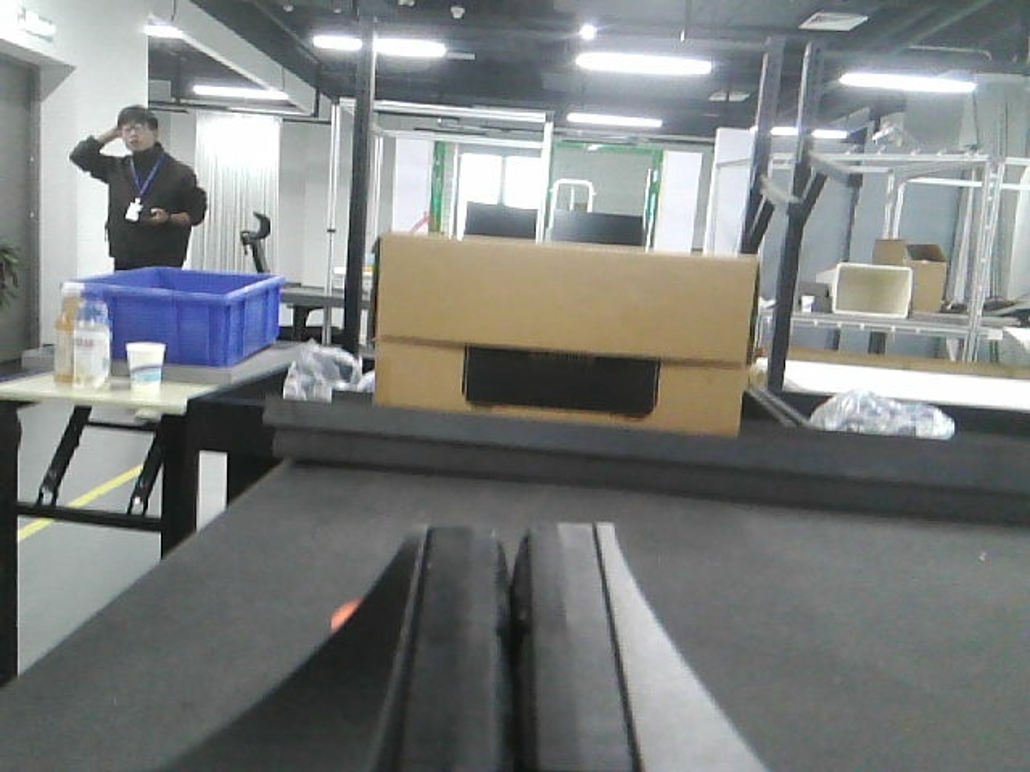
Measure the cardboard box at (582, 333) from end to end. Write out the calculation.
Physical size ~ 45.0 cm
Opposite edges: (379, 316), (748, 347)
Apparent size = sqrt((748 - 379)**2 + (347 - 316)**2) = 370 px
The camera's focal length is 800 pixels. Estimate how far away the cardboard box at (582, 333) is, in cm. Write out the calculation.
Distance = focal length * physical size / apparent size = 800 * 45.0 / 370 = 97.3 cm
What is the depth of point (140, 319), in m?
1.54
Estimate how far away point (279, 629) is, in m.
0.59
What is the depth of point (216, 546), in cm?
73.3
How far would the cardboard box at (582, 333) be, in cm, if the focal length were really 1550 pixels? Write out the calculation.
Distance = focal length * physical size / apparent size = 1550 * 45.0 / 370 = 188.5 cm
